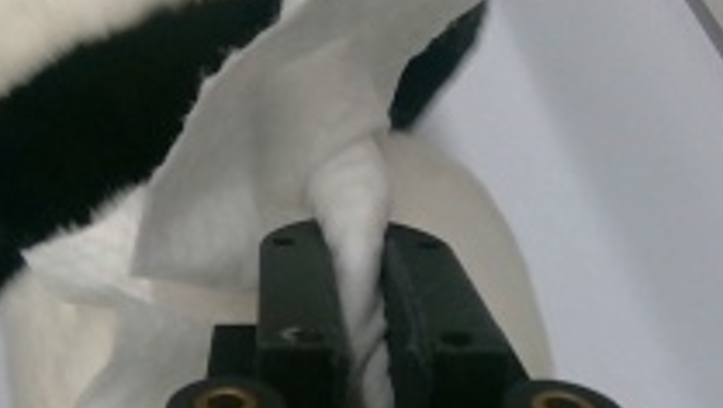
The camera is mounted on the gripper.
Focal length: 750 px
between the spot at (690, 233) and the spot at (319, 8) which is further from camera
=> spot at (690, 233)
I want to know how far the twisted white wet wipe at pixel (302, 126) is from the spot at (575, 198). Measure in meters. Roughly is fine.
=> 0.19
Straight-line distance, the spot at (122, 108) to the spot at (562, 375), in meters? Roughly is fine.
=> 0.18
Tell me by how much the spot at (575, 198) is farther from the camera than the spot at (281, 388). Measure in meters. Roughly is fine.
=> 0.21
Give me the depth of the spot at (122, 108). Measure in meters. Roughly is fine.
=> 0.13
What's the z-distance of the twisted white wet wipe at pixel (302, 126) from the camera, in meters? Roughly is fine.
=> 0.11
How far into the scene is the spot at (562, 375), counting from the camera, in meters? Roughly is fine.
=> 0.25
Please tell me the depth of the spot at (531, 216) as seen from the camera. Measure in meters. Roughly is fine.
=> 0.28
